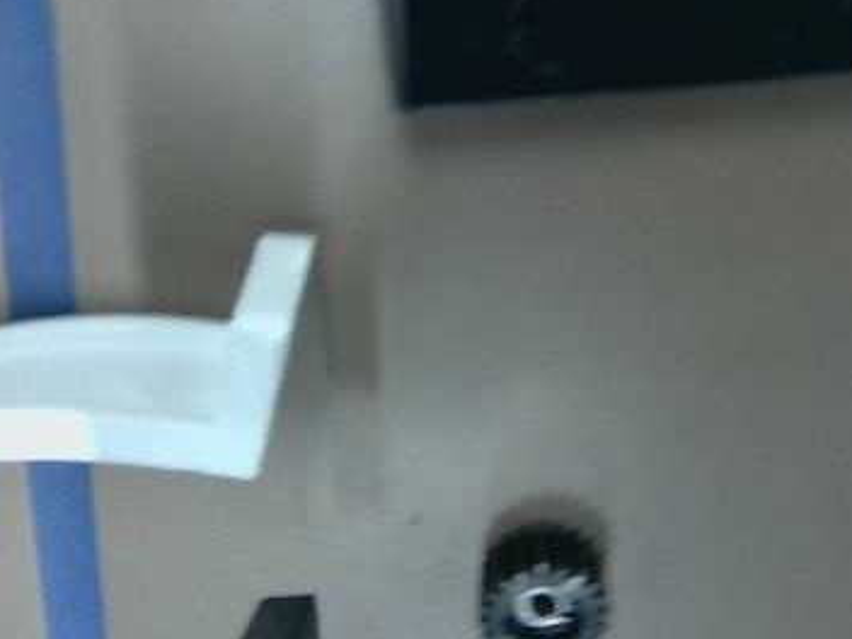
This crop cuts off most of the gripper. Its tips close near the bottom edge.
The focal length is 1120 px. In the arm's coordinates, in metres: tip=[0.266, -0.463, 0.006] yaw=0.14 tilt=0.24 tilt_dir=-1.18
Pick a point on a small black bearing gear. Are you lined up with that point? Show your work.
Small black bearing gear: at (543, 584)
Going straight down, the gripper lands at: (611, 512)
Error right in the picture ≈ -0.011 m
Error up in the picture ≈ -0.009 m
Picture right, in the arm's axes = (cos(yaw), sin(yaw)) = (cos(0.14), sin(0.14)) = (0.990, 0.140)
Picture up, in the arm's axes = (-sin(yaw), cos(yaw)) = (-0.140, 0.990)
Move = error right × picture right + error up × picture up = -0.011 × (0.990, 0.140) + (-0.009) × (-0.140, 0.990) = (-0.010, -0.010) m
Target = tip + move = (0.266, -0.463) + (-0.010, -0.010) = (0.256, -0.473) m
Length of the move = √((-0.010)² + (-0.010)²) = 0.014 m
Lined up (within 0.02 m)? 0.014 < 0.02, so yes
